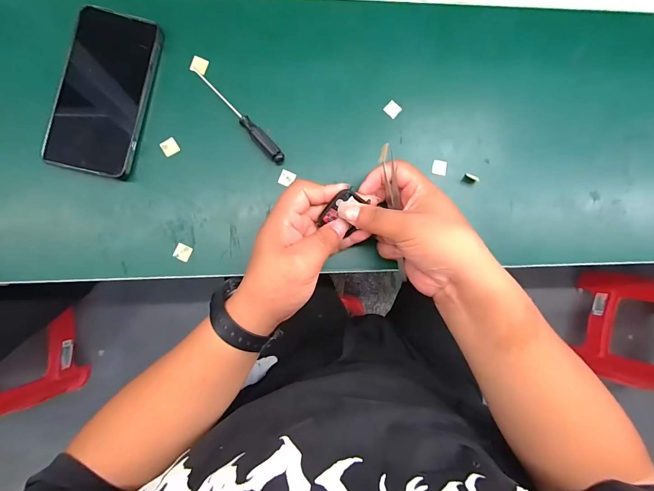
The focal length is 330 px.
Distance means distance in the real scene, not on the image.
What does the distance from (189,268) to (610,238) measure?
47.8cm

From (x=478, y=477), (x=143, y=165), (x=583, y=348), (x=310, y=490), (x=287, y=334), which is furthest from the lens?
(x=583, y=348)

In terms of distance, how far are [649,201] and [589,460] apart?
0.306 metres

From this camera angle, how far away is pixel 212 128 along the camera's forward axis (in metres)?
0.336

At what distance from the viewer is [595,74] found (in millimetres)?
385

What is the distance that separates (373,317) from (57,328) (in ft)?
2.704

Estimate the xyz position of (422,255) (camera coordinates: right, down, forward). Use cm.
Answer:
(7.8, 0.8, 26.7)

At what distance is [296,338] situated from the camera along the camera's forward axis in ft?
1.670

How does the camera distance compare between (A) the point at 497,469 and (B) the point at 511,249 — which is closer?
(A) the point at 497,469

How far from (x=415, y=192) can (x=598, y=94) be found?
288mm

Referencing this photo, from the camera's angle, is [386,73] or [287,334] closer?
[386,73]

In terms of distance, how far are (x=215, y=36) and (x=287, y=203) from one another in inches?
8.46

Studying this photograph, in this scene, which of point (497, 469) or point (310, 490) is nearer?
point (310, 490)

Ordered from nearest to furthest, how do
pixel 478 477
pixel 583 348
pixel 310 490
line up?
pixel 310 490 → pixel 478 477 → pixel 583 348

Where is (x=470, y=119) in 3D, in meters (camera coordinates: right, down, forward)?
(0.163, -0.142, 0.370)

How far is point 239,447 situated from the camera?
0.257 meters

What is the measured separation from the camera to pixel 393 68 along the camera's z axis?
0.361 m

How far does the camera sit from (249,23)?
351 millimetres

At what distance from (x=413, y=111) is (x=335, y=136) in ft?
0.299

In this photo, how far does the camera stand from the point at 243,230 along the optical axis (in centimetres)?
34.4

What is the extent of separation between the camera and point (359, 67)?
0.361 meters

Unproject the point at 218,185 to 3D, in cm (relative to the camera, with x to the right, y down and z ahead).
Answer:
(-11.3, -6.2, 34.0)

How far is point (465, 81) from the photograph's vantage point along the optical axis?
370mm
